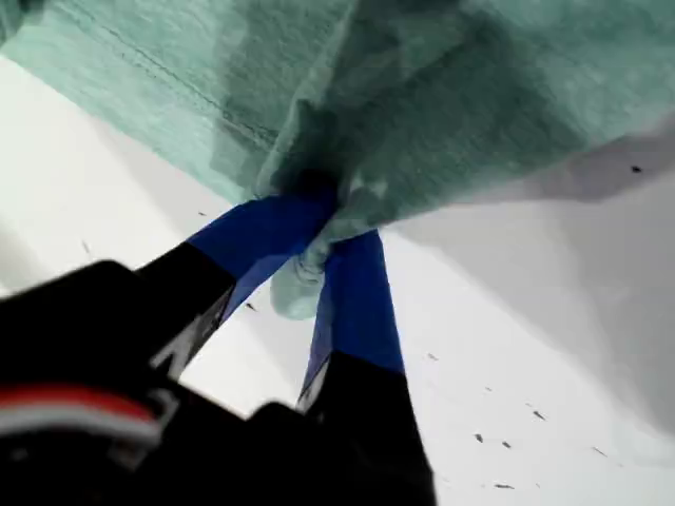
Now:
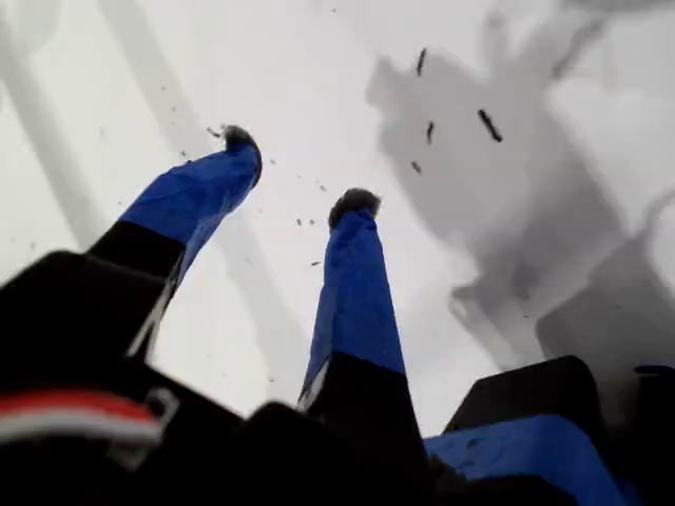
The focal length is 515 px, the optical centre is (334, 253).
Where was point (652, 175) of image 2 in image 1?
out of view
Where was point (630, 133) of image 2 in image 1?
out of view
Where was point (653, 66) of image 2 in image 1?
out of view
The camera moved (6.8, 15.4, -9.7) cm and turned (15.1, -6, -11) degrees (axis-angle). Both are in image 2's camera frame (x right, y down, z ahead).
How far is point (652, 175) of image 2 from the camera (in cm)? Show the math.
In image 1: out of view, so can't triangulate
Depth ≈ 18.6 cm
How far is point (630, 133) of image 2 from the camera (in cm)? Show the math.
In image 1: out of view, so can't triangulate
Depth ≈ 18.6 cm
